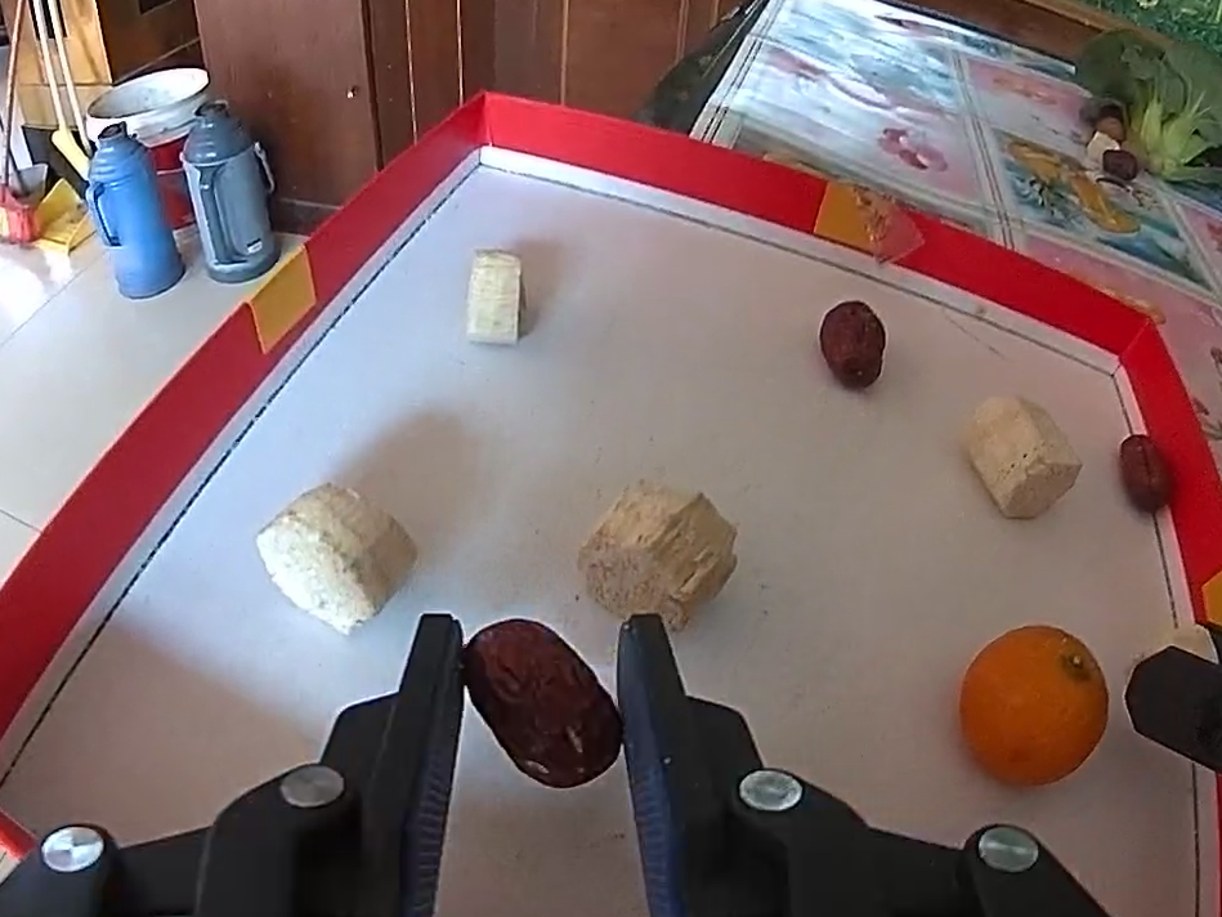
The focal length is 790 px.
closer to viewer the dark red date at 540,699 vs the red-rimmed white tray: the dark red date
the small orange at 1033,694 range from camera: 5 in
